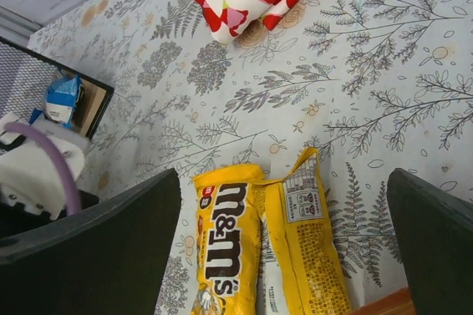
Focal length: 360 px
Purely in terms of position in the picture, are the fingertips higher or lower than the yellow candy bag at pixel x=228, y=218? higher
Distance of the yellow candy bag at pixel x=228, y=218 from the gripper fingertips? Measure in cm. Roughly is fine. about 12 cm
